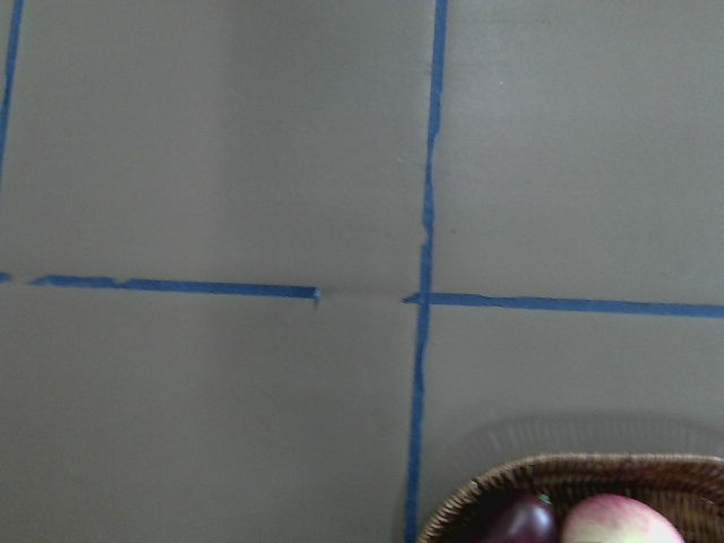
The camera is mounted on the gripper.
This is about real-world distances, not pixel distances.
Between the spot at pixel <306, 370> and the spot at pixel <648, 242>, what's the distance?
approximately 0.299 m
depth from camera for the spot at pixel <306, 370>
approximately 0.438 m
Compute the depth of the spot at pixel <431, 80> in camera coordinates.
approximately 0.454 m
